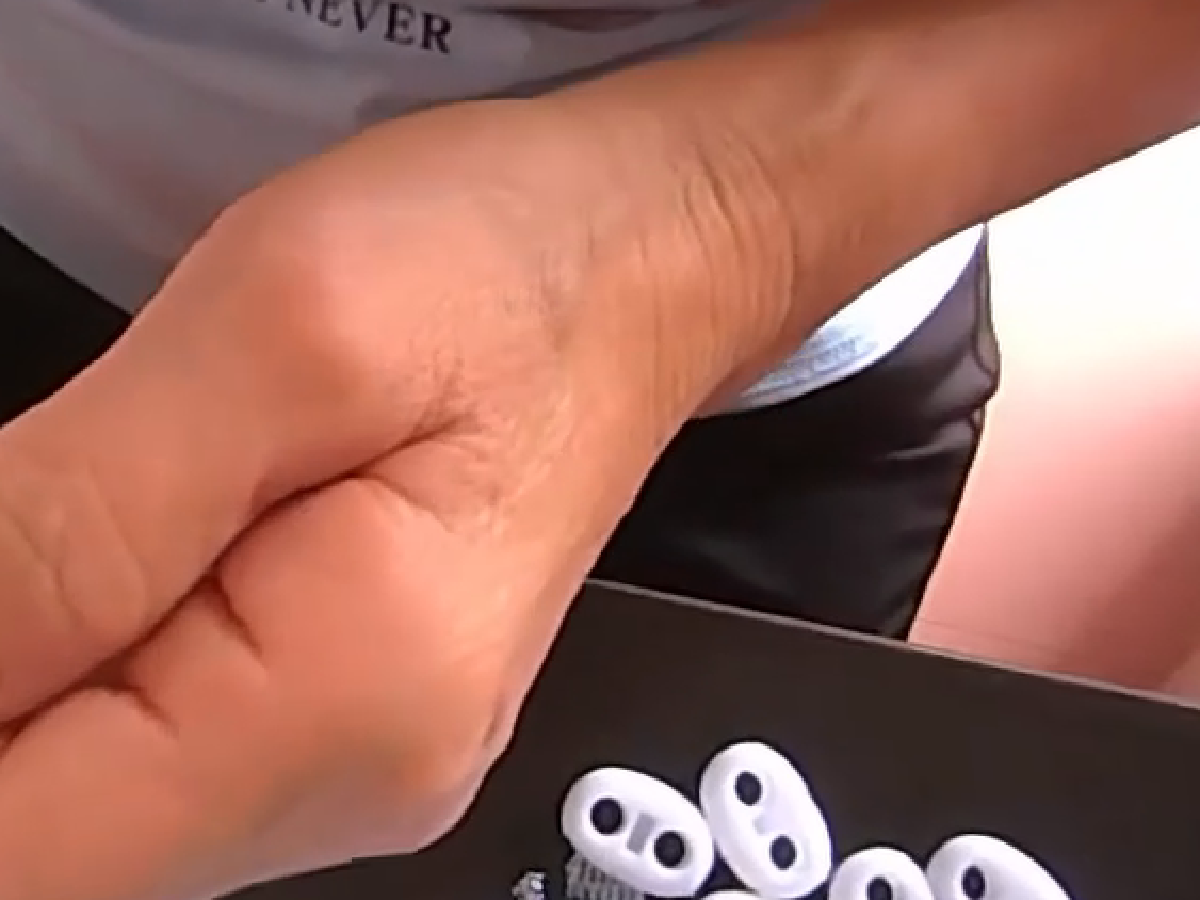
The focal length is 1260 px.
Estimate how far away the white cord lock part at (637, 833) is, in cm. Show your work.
Edge pixels: (565, 796), (711, 869)
True size ~ 2.4 cm
Size in the image = sqrt((711 - 565)**2 + (869 - 796)**2) = 163 px
Distance = focal length * true size / size in the image = 1260 * 2.4 / 163 = 18.6 cm
